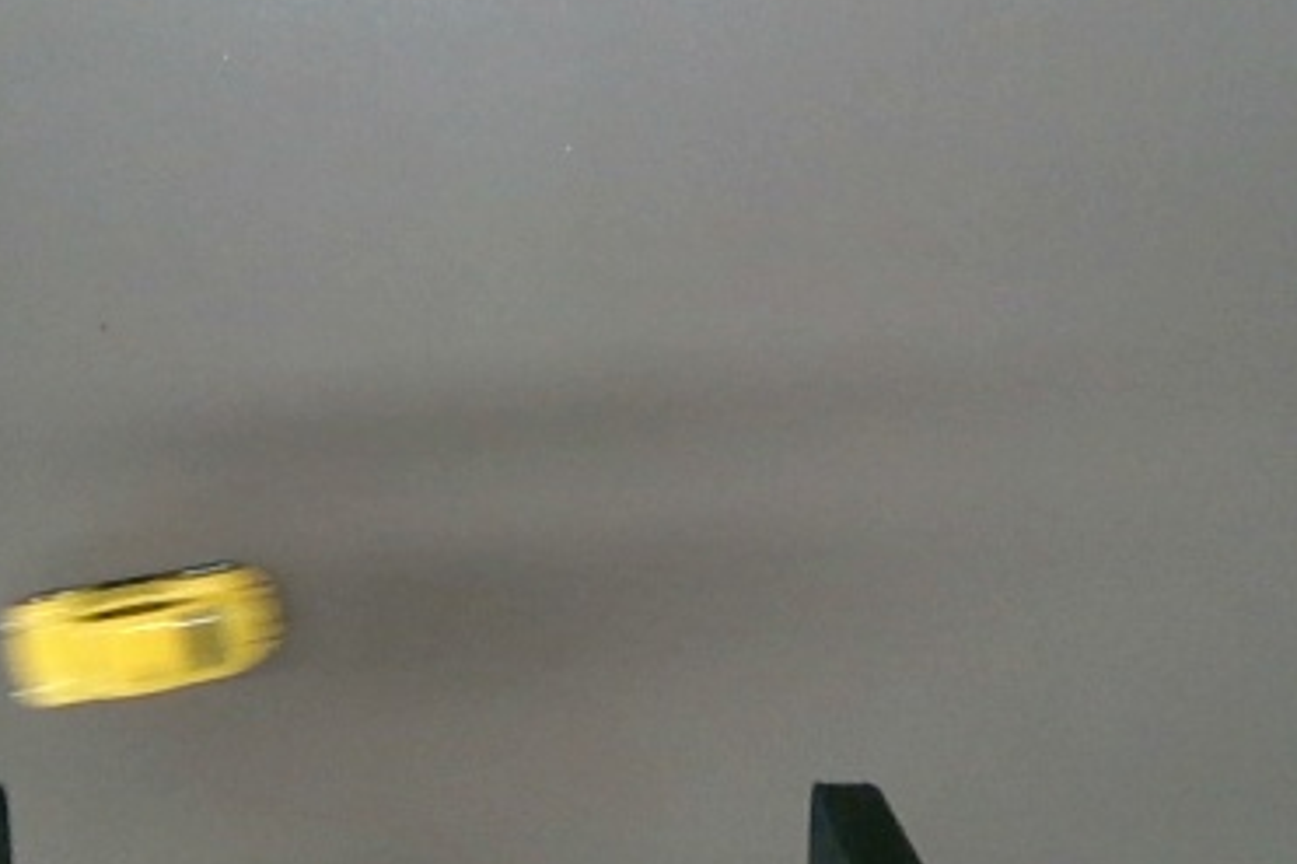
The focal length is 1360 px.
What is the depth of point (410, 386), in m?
0.578
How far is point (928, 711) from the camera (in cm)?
59.8
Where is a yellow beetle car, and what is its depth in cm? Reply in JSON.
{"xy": [190, 627], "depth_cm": 56.6}
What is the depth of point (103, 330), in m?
0.575
